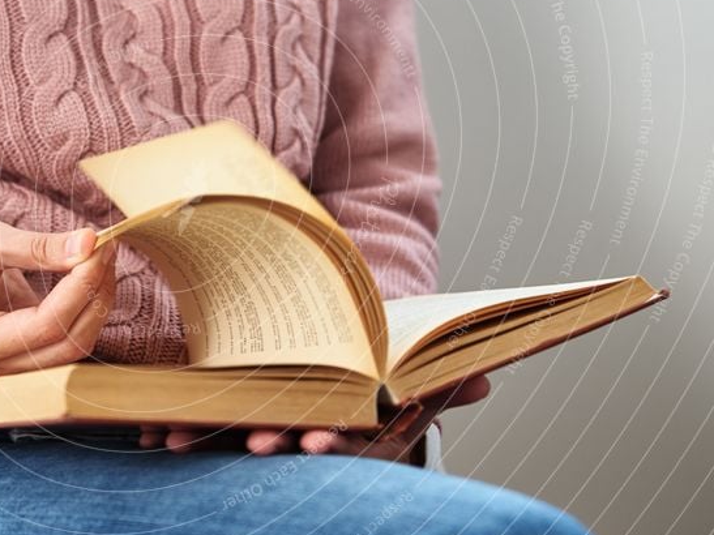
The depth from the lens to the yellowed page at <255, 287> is 85.3 cm.
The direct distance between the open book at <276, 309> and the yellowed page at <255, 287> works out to 1.7 cm.
